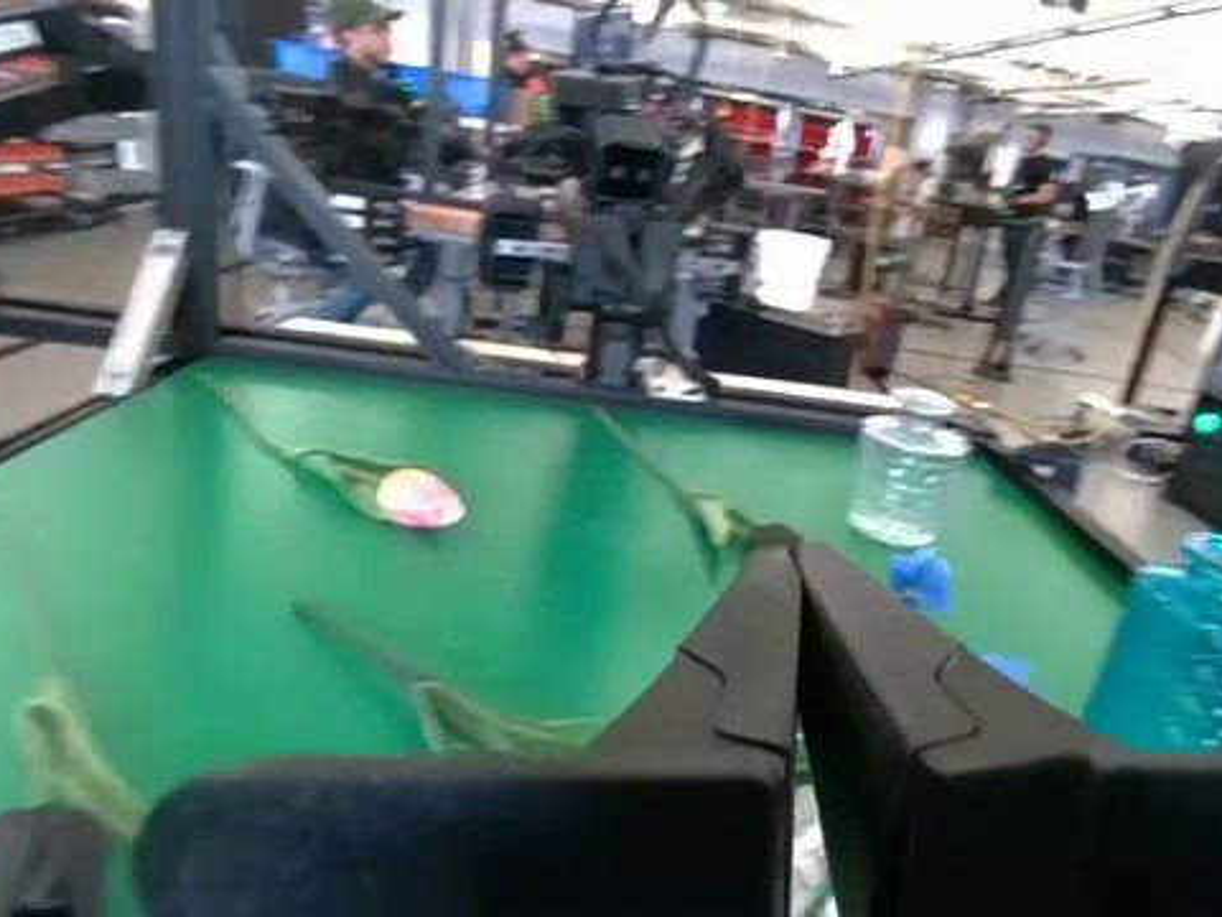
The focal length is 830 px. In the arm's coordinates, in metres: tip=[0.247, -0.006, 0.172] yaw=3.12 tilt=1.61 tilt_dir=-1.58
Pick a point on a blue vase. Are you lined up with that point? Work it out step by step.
Blue vase: at (1202, 650)
Spot straight below the gripper: below the picture
Error right in the picture ≈ 0.179 m
Error up in the picture ≈ 0.154 m
Picture right, in the arm's axes = (cos(yaw), sin(yaw)) = (cos(3.12), sin(3.12)) = (-1.000, 0.022)
Picture up, in the arm's axes = (-sin(yaw), cos(yaw)) = (-0.022, -1.000)
Move = error right · picture right + error up · picture up = 0.179 · (-1.000, 0.022) + 0.154 · (-0.022, -1.000) = (-0.182, -0.150) m
Target = tip + move = (0.247, -0.006) + (-0.182, -0.150) = (0.065, -0.156) m
Length of the move = √((-0.182)² + (-0.150)²) = 0.236 m
Lined up (within 0.02 m)? 0.236 ≥ 0.02, so no
